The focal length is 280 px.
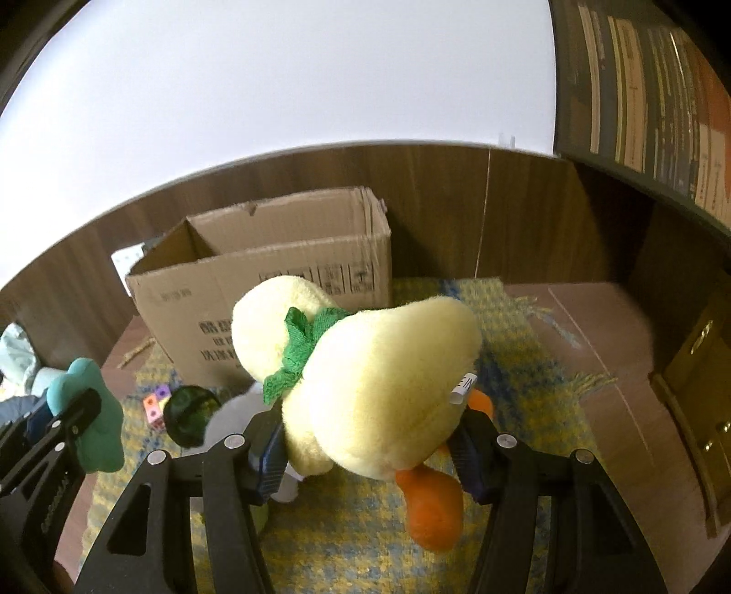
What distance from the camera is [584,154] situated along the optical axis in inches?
10.67

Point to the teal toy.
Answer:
[109, 431]

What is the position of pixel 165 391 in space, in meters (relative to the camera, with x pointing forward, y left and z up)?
(0.246, 0.228, -0.087)

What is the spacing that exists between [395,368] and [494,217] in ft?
1.141

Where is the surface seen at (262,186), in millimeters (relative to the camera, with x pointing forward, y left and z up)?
(304, 132, 158)

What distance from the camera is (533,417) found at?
0.730ft

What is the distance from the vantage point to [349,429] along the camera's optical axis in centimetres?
7.2

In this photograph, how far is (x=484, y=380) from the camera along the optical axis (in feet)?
0.869

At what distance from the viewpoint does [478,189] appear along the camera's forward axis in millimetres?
319

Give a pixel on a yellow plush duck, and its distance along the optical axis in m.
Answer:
(384, 375), 0.074 m

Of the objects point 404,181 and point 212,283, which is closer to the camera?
point 212,283

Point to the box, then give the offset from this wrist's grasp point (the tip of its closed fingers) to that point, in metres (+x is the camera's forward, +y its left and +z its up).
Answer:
(259, 260), offset (0.055, 0.078, 0.074)

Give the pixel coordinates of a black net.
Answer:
(190,411)

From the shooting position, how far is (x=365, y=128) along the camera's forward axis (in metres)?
0.306

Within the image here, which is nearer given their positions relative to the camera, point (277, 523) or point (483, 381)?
point (277, 523)

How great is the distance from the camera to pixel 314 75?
0.835 feet

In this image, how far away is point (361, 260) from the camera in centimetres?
19.2

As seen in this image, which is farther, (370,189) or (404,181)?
(404,181)

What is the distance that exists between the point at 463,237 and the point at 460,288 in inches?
2.85

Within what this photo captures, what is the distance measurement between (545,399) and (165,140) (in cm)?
58.8

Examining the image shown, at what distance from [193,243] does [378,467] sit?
1.165 ft
